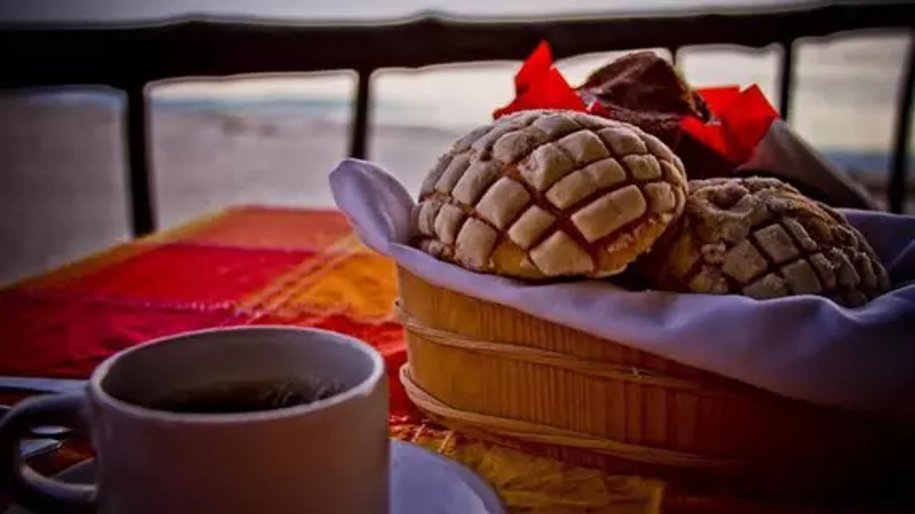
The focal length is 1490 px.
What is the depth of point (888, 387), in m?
0.58
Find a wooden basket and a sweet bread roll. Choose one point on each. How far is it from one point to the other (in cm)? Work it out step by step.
Wooden basket: at (620, 403), depth: about 61.5 cm
Sweet bread roll: at (548, 198), depth: about 62.9 cm
Gap across the image: about 9.0 cm
Depth gap = 62.9 - 61.5 = 1.4 cm
Straight-line distance = sqrt(gap across the image^2 + depth gap^2) = sqrt(9.0^2 + 1.4^2) = 9.1 cm
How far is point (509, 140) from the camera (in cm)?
64.8
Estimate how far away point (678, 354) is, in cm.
59.3
